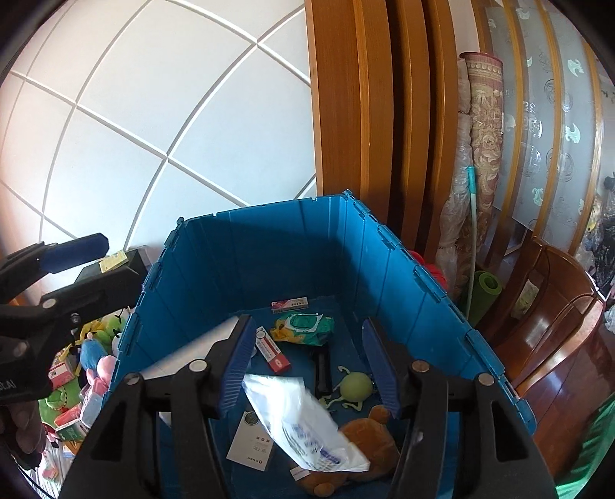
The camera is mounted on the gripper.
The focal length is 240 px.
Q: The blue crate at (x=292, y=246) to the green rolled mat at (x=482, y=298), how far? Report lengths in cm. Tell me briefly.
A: It's about 99.3 centimeters.
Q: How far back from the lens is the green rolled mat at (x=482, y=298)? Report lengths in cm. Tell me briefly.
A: The green rolled mat at (x=482, y=298) sits about 92.4 centimeters away.
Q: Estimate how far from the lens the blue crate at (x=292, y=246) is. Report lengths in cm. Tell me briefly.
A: It's 58.7 centimeters away.
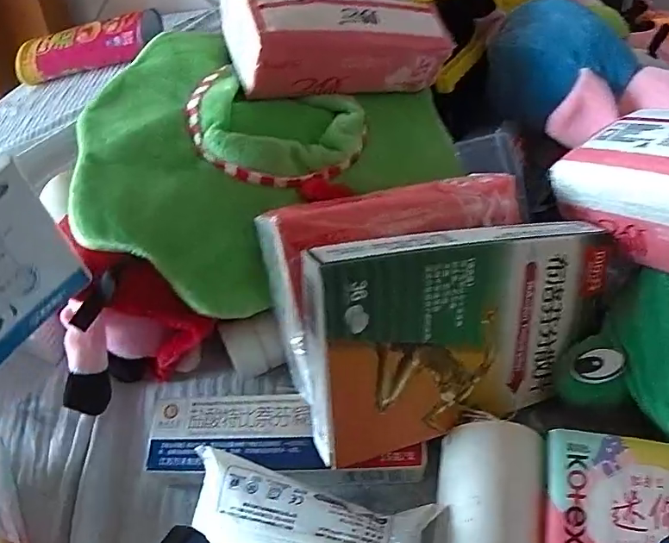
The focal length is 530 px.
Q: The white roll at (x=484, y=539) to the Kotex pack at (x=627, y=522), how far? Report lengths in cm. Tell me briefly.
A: It's about 5.9 centimeters.
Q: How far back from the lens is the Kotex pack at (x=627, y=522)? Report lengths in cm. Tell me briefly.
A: The Kotex pack at (x=627, y=522) sits about 16.7 centimeters away.
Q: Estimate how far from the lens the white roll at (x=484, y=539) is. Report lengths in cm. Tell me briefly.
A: It's 17.6 centimeters away.
